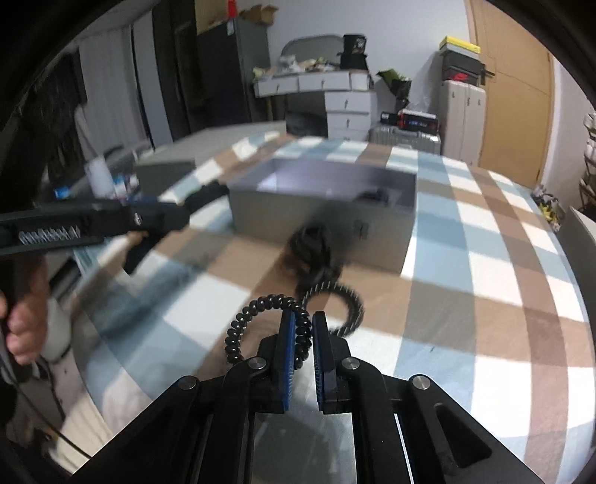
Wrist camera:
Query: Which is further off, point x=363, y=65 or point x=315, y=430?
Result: Point x=363, y=65
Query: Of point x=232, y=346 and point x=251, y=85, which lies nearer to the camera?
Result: Point x=232, y=346
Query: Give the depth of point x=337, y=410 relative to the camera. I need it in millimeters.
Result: 66 millimetres
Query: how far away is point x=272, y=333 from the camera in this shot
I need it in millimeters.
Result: 163 millimetres
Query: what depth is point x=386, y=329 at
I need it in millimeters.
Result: 156 millimetres
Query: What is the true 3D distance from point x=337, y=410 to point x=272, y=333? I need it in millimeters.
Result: 103 millimetres
